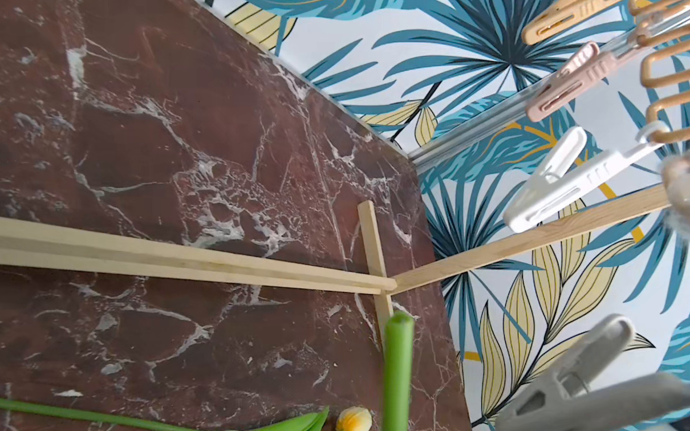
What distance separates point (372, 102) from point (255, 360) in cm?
53.2

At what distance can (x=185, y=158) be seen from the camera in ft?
1.347

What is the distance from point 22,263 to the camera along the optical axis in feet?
0.868

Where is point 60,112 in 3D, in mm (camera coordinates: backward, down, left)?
(-337, -72, 218)

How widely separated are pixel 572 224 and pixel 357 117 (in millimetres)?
476

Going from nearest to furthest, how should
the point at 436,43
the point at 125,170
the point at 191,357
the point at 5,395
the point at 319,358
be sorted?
the point at 5,395
the point at 191,357
the point at 125,170
the point at 319,358
the point at 436,43

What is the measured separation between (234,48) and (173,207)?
9.71 inches

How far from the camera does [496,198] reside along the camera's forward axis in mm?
812

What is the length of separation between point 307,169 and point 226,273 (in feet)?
0.804

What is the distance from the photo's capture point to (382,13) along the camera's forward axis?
604 millimetres

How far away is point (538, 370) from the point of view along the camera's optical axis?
2.212 feet

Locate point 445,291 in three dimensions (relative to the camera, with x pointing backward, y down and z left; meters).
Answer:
(-0.839, 0.162, -0.231)

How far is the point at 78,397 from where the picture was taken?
0.268m

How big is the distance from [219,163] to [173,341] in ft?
0.613

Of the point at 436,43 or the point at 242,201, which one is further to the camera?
the point at 436,43

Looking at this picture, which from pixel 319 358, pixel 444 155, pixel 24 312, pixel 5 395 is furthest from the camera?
pixel 444 155

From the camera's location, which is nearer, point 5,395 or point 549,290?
point 5,395

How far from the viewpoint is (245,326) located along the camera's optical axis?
15.32 inches

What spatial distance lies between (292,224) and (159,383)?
236mm

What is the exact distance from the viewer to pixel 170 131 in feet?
1.345

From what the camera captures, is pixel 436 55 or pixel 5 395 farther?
pixel 436 55

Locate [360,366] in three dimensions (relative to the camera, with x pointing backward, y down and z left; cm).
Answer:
(-49.8, 19.1, -2.1)

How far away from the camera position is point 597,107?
72.0 centimetres
